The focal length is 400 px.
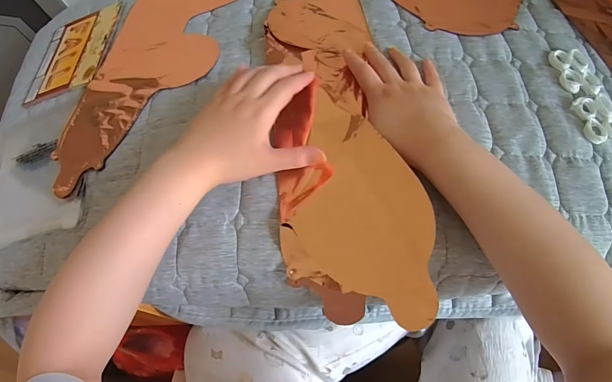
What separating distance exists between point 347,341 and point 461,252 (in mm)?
244

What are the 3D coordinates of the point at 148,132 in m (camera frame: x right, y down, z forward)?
(-0.188, -0.077, 0.454)

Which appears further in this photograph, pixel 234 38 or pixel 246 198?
pixel 234 38

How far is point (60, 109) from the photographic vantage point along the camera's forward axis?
0.51 metres

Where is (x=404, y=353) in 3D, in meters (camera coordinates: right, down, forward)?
(0.240, 0.368, 0.851)

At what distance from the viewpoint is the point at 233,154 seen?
1.173 feet

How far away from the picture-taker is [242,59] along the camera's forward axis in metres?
0.48

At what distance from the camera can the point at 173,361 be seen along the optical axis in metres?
0.58

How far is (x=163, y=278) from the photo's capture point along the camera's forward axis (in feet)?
1.24

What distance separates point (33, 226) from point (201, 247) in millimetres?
253

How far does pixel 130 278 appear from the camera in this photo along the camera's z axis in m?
0.32

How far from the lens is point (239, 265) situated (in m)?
0.37

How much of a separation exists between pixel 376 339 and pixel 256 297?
230 mm

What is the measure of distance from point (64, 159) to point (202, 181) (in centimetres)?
24.6

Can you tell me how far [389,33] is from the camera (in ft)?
1.50

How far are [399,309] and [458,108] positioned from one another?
22.6 centimetres

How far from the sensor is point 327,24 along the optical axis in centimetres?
48.3

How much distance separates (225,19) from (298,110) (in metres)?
0.21

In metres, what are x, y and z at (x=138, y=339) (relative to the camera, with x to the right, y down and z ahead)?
(-0.306, 0.269, 0.642)
